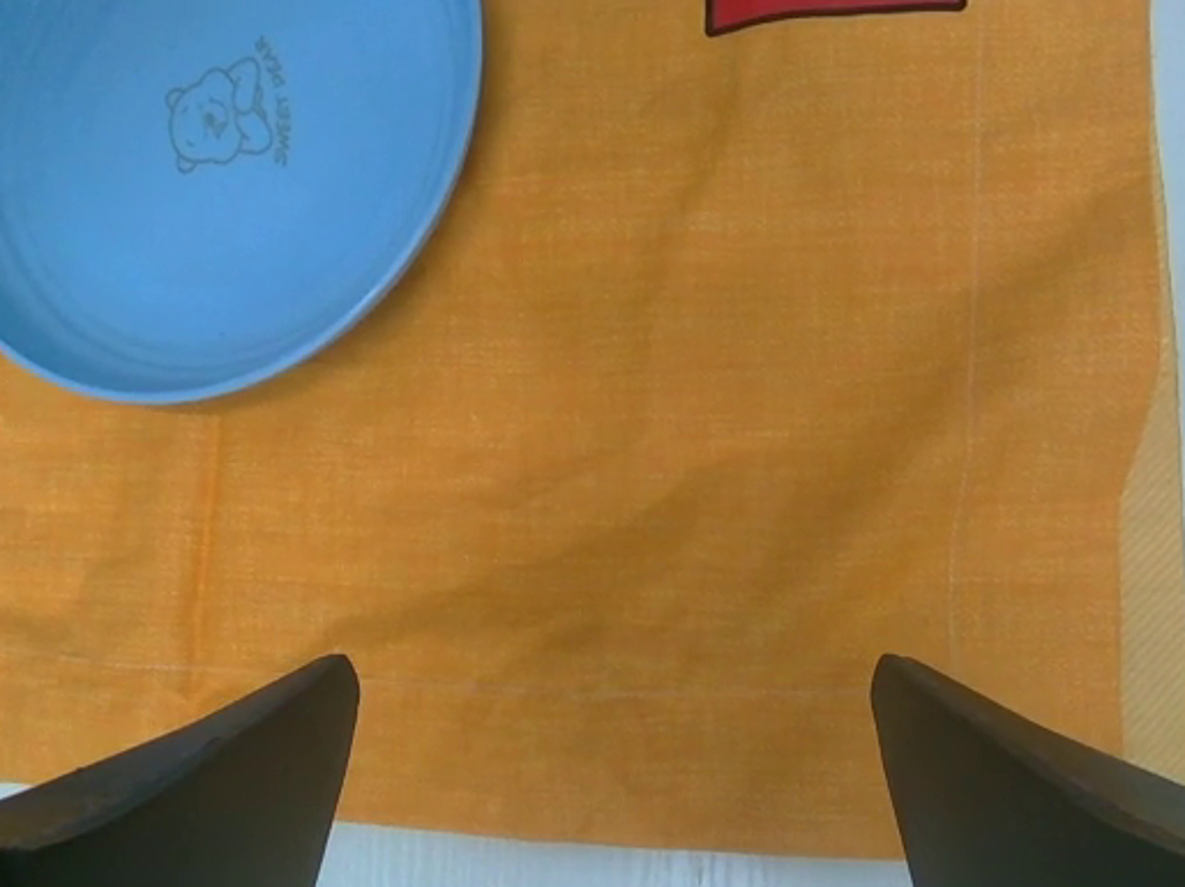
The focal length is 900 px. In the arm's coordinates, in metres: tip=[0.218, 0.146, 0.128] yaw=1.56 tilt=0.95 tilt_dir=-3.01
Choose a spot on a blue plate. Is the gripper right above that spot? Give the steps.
Blue plate: at (167, 194)
Where the gripper would land: (684, 646)
Offset right in the picture ~ -0.171 m
Offset up in the picture ~ 0.149 m
Picture right, in the arm's axes = (cos(yaw), sin(yaw)) = (cos(1.56), sin(1.56)) = (0.011, 1.000)
Picture up, in the arm's axes = (-sin(yaw), cos(yaw)) = (-1.000, 0.011)
Move = offset right * picture right + offset up * picture up = -0.171 * (0.011, 1.000) + 0.149 * (-1.000, 0.011) = (-0.151, -0.169) m
Goal = tip + move = (0.218, 0.146) + (-0.151, -0.169) = (0.067, -0.023) m
Length of the move = sqrt((-0.151)**2 + (-0.169)**2) = 0.227 m
Lined up (within 0.02 m)? 0.227 >= 0.02, so no
